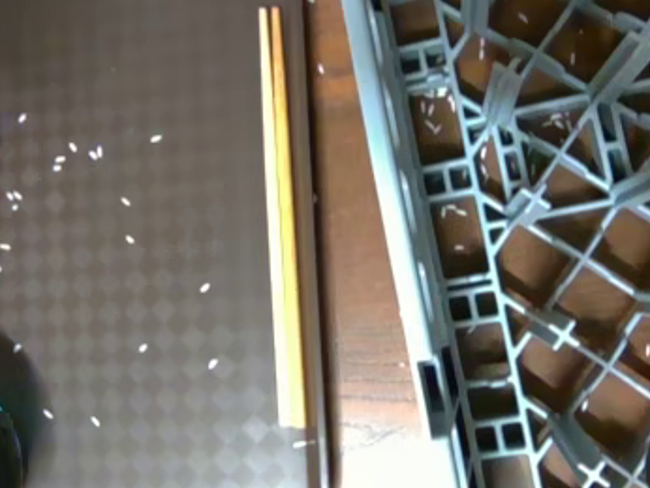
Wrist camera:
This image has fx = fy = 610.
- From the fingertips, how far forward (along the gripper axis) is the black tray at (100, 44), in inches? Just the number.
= 12.7
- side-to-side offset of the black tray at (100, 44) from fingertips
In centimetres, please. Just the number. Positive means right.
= -15.0
